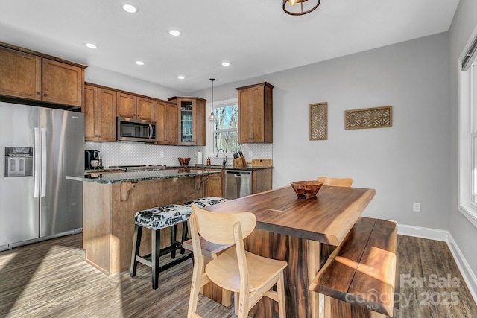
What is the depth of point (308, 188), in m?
1.82
